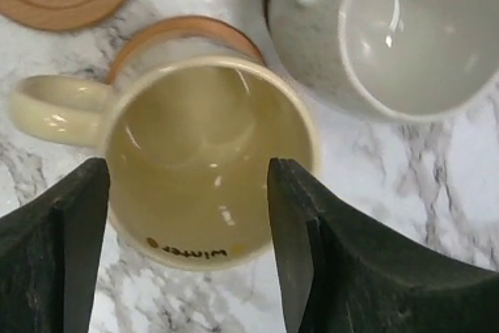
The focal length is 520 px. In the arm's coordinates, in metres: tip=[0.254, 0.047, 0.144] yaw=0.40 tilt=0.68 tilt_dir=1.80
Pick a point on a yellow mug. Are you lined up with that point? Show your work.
Yellow mug: pixel (187, 121)
Where the gripper would land if lowered straight down: (163, 91)
Offset right in the picture ~ 0.012 m
Offset up in the picture ~ -0.016 m
Picture right, in the arm's axes = (cos(yaw), sin(yaw)) = (cos(0.40), sin(0.40)) = (0.921, 0.389)
Picture up, in the arm's axes = (-sin(yaw), cos(yaw)) = (-0.389, 0.921)
Move = offset right * picture right + offset up * picture up = 0.012 * (0.921, 0.389) + (-0.016) * (-0.389, 0.921) = (0.017, -0.010) m
Target = tip + move = (0.254, 0.047) + (0.017, -0.010) = (0.271, 0.037) m
Length of the move = sqrt(0.017**2 + (-0.010)**2) = 0.01972 m
Lined up (within 0.02 m)? 0.01972 < 0.02, so yes
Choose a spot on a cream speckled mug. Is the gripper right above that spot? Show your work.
Cream speckled mug: pixel (397, 8)
Where the gripper would land if lowered straight down: (163, 91)
Offset right in the picture ~ 0.126 m
Offset up in the picture ~ 0.041 m
Picture right, in the arm's axes = (cos(yaw), sin(yaw)) = (cos(0.40), sin(0.40)) = (0.921, 0.389)
Picture up, in the arm's axes = (-sin(yaw), cos(yaw)) = (-0.389, 0.921)
Move = offset right * picture right + offset up * picture up = 0.126 * (0.921, 0.389) + 0.041 * (-0.389, 0.921) = (0.100, 0.087) m
Target = tip + move = (0.254, 0.047) + (0.100, 0.087) = (0.354, 0.134) m
Length of the move = sqrt(0.100**2 + 0.087**2) = 0.133 m
Lined up (within 0.02 m)? 0.133 >= 0.02, so no
